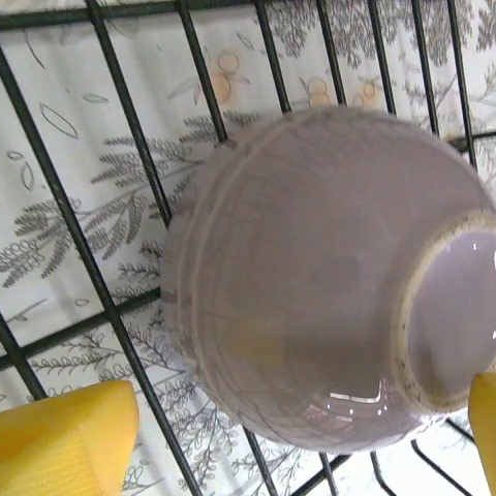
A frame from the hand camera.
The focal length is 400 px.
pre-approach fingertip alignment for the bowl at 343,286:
1 cm to the right, then 3 cm up.
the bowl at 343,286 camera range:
9 cm.
